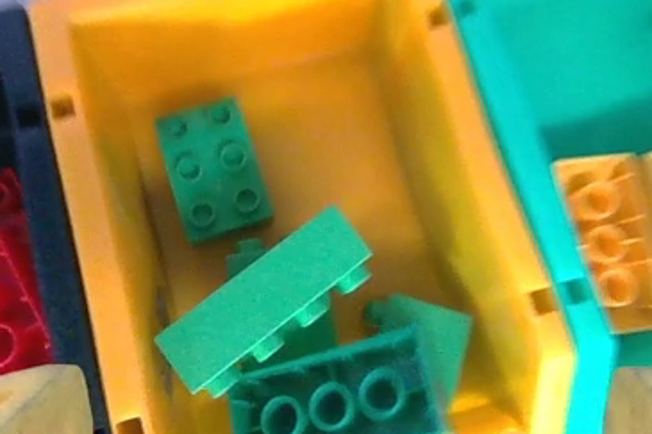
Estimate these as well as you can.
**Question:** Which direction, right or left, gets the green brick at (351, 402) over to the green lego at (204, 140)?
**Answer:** left

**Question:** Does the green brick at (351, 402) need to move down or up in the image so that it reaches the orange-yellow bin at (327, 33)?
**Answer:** up

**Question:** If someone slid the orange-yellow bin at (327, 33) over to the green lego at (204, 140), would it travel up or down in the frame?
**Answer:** down

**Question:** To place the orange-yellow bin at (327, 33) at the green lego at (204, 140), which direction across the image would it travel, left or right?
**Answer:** left

